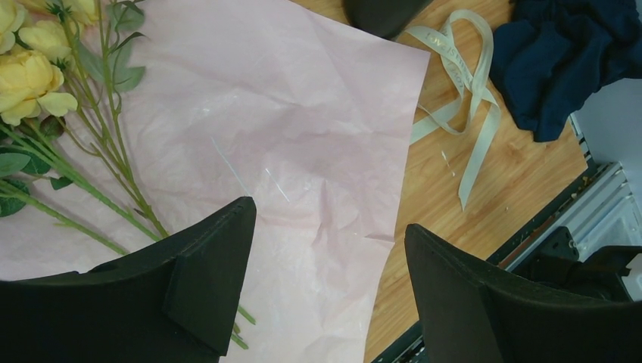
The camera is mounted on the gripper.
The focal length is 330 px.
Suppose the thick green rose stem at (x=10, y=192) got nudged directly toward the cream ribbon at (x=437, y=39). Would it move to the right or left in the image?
Right
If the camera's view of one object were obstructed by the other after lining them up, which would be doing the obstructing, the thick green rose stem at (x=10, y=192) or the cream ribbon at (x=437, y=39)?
The thick green rose stem
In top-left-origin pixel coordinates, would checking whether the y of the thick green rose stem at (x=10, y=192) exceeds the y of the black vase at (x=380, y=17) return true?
Yes
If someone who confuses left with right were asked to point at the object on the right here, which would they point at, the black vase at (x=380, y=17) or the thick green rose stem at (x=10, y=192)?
The thick green rose stem
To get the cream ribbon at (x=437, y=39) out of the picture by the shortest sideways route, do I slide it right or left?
Right
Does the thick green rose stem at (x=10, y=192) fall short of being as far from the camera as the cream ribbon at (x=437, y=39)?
Yes
